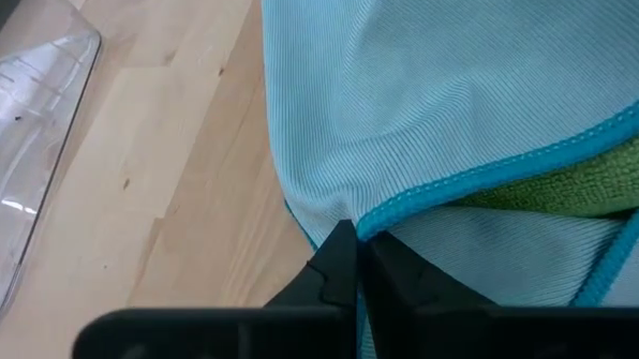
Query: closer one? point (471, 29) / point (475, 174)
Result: point (475, 174)
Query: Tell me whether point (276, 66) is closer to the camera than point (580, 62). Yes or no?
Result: no
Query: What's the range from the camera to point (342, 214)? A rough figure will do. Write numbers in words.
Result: twelve centimetres
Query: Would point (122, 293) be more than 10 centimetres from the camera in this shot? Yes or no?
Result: yes
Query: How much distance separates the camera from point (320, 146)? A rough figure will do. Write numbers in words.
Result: fourteen centimetres
